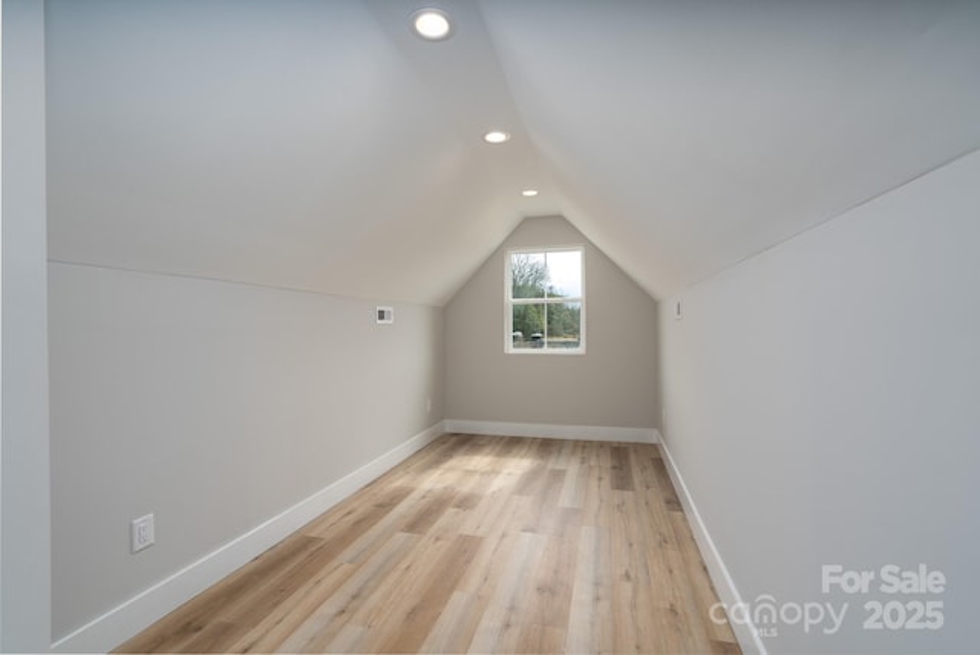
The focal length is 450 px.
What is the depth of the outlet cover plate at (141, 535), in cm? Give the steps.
Endpoints: (142, 515), (143, 550)
Real size ≈ 13.4 cm
Size in the image = √((143 - 142)² + (550 - 515)²) = 35 px
Depth = focal length × real size / size in the image = 450 × 13.4 / 35 = 172.3 cm
